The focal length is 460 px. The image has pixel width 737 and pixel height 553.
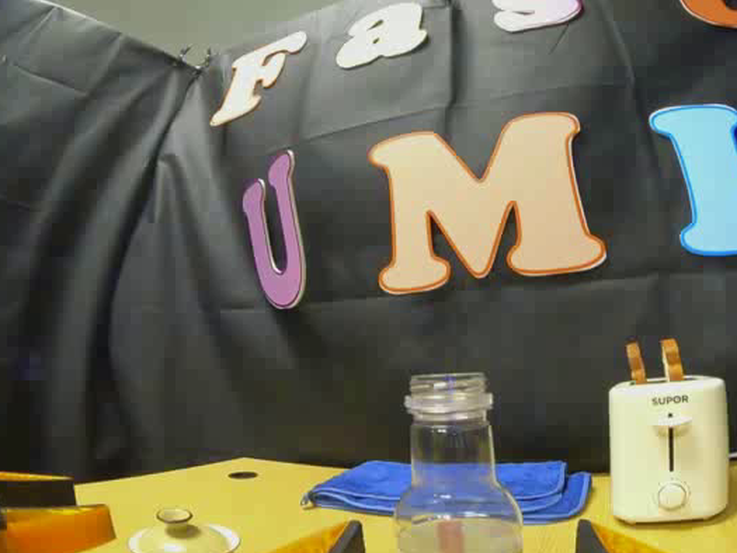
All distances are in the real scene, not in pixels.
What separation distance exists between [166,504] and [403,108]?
0.819 metres

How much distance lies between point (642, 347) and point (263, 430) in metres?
0.702

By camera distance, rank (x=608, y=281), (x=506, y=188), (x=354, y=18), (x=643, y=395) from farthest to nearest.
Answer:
(x=354, y=18)
(x=506, y=188)
(x=608, y=281)
(x=643, y=395)

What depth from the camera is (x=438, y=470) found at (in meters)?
0.159

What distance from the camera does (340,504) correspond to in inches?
18.85

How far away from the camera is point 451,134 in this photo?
2.355ft

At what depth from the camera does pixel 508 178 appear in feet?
2.129

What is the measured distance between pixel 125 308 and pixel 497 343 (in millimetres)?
783

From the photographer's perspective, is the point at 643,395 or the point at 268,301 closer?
the point at 643,395

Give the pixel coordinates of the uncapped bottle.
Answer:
(461,535)

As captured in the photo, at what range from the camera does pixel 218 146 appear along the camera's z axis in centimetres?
103.5

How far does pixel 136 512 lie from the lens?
0.436 metres

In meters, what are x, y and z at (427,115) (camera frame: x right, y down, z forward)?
(0.089, -0.329, 0.751)

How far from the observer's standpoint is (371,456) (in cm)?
70.0

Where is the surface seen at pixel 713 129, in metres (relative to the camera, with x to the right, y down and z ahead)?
(0.496, -0.284, 0.495)

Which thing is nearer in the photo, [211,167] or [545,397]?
[545,397]

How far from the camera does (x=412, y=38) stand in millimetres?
827

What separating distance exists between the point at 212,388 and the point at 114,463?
30.7 cm
